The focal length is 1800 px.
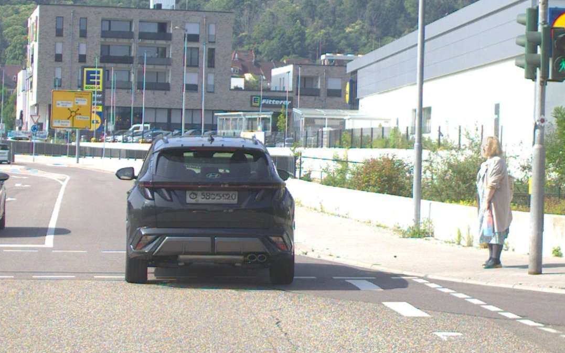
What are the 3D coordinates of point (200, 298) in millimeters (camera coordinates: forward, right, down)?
(18112, -826, 1225)

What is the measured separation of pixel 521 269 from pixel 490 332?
292 inches

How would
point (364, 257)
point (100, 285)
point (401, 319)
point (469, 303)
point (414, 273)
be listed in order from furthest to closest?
point (364, 257), point (414, 273), point (100, 285), point (469, 303), point (401, 319)

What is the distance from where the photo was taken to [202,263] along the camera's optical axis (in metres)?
19.0

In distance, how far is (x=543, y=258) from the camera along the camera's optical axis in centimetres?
2450

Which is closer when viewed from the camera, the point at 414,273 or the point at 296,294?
the point at 296,294

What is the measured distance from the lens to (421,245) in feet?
88.9

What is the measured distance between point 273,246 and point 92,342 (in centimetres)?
517

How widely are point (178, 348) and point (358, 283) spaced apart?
23.3 feet

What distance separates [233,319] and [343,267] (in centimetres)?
691

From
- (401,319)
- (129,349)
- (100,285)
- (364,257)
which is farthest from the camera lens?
(364,257)

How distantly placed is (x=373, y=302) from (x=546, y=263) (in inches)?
153

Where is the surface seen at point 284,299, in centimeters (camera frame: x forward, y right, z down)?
(1833, 2, 125)

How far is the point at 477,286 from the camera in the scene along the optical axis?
2037 cm

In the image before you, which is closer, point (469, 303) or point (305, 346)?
point (305, 346)

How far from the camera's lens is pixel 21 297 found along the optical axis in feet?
58.6

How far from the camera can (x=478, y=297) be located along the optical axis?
61.8 ft

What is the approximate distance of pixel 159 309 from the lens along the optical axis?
16944 millimetres

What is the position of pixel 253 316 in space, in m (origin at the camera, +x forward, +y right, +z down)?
(16.28, -0.26, 1.26)

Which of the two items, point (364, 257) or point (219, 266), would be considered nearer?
point (219, 266)

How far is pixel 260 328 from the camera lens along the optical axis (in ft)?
50.1

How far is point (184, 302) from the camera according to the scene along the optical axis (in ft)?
58.0

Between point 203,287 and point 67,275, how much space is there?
2.23 m
